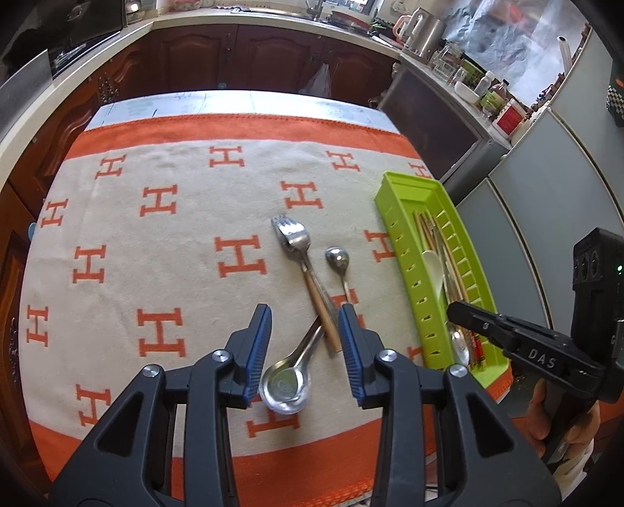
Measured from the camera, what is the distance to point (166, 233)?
0.222 m

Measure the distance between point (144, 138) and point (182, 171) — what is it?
0.111 metres

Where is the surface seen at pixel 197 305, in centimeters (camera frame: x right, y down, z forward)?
(-9.9, 5.5, 19.9)

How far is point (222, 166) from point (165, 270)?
0.152 m

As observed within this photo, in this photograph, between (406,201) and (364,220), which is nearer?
(364,220)

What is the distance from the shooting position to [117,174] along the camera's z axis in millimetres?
236

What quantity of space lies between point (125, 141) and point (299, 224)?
0.302 meters

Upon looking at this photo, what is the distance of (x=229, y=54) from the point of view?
2.282 ft

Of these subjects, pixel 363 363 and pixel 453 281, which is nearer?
pixel 363 363

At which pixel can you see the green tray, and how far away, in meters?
(394,230), 0.285 meters

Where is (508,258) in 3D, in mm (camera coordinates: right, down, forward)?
(589, 39, 510)

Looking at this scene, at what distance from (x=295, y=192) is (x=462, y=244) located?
24.6cm

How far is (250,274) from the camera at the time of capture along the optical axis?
8.96 inches

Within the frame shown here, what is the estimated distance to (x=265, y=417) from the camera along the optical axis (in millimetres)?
165

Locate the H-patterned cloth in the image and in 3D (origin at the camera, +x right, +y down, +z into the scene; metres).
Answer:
(155, 242), at (-0.155, -0.003, 0.214)

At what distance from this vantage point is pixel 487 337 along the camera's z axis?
0.426ft

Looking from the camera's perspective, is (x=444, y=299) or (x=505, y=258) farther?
(x=505, y=258)

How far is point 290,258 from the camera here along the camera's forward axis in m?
0.247

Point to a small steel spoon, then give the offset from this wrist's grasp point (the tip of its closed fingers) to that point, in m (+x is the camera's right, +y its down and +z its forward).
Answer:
[337,258], offset (0.034, -0.021, 0.126)

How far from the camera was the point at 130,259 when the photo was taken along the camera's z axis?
196 mm

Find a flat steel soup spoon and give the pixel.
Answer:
(284,383)

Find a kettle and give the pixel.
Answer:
(424, 31)
